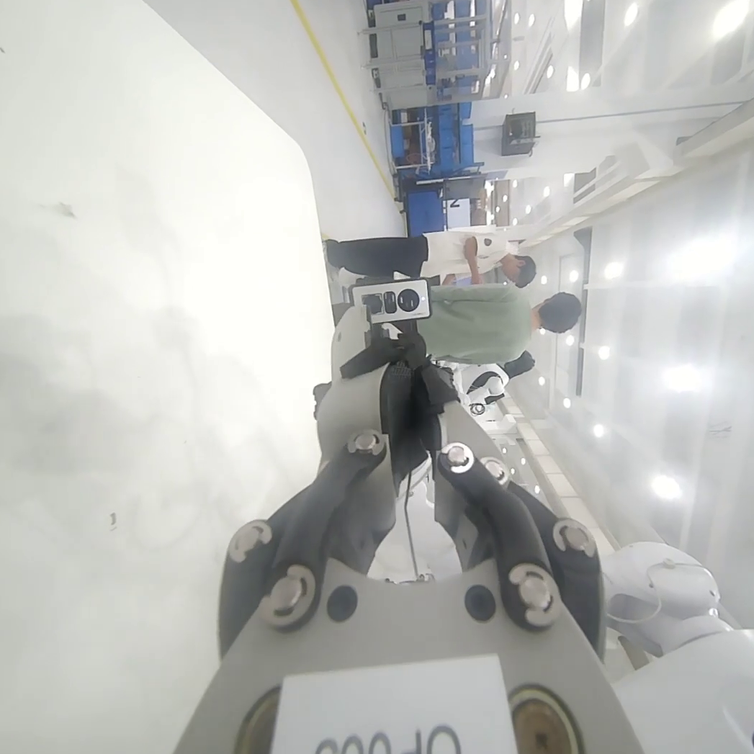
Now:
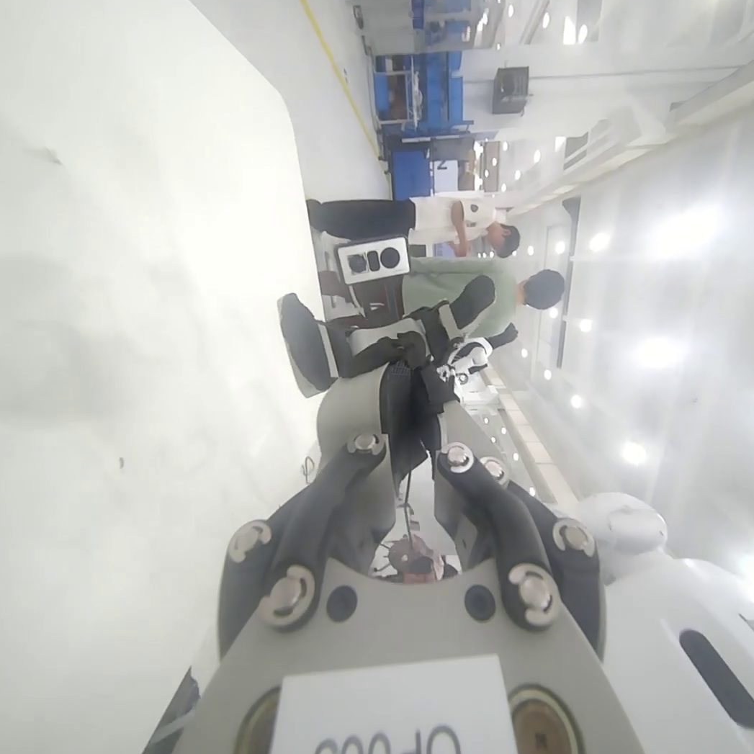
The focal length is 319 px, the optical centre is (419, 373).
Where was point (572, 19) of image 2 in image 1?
[574, 68]
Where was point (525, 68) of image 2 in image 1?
[532, 114]
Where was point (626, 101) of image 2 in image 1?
[631, 138]
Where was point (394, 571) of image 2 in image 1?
hidden
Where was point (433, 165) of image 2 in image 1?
[446, 203]
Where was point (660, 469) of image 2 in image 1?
[695, 503]
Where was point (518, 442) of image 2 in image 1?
[538, 473]
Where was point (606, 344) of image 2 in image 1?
[627, 372]
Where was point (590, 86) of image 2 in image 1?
[595, 126]
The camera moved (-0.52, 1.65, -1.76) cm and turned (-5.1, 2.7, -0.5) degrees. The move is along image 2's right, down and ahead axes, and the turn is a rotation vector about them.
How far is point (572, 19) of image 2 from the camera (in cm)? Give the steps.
In image 1: (574, 68)
Lens distortion: small
With the camera's turn undone = (574, 68) rotated by (5.1, -2.7, 0.5) degrees = (572, 18)
Disparity in y = 18 - 19 = -1 px, too small to triangulate
Estimated depth ≈ 403.6 cm
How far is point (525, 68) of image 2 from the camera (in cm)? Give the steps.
In image 1: (532, 114)
Lens distortion: small
With the camera's turn undone = (532, 114) rotated by (5.1, -2.7, 0.5) degrees = (526, 69)
Disparity in x = 526 - 525 = 1 px, too small to triangulate
Estimated depth ≈ 399.2 cm
